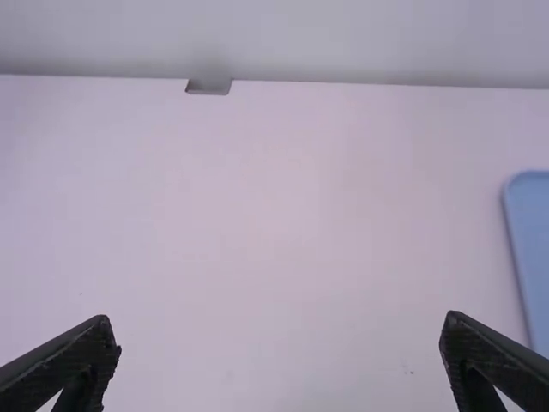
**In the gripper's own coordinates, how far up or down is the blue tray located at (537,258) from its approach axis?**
down by 4.0 inches

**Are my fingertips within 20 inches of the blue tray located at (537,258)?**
yes

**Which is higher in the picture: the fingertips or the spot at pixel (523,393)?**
the fingertips

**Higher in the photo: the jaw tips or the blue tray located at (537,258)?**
the blue tray located at (537,258)

